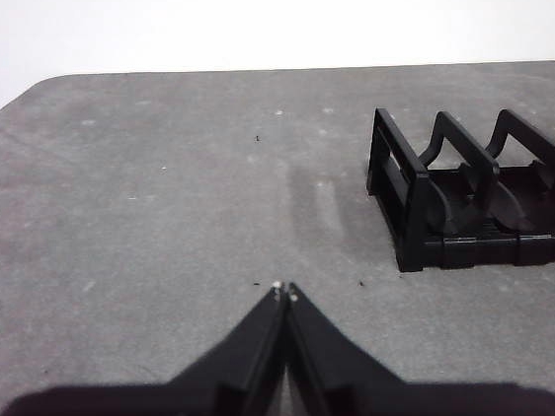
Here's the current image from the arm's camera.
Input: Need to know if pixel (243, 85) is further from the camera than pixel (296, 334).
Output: yes
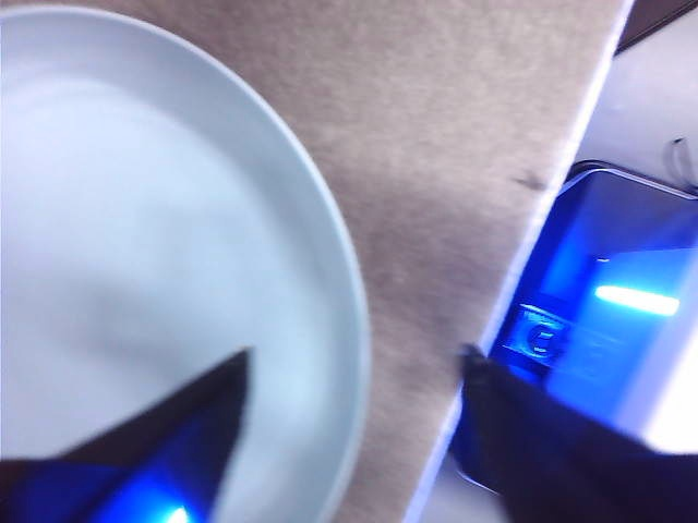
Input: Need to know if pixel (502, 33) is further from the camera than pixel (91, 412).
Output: no
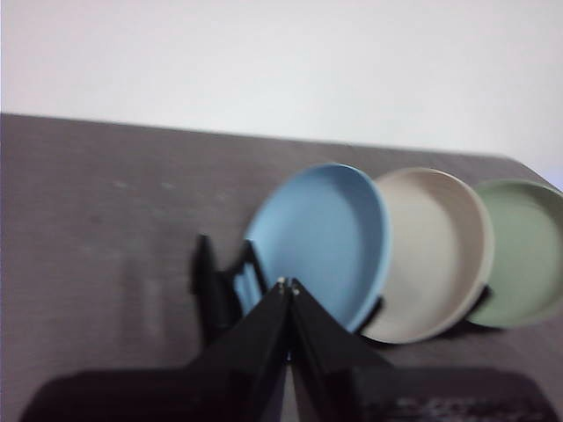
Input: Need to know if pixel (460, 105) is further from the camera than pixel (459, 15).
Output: yes
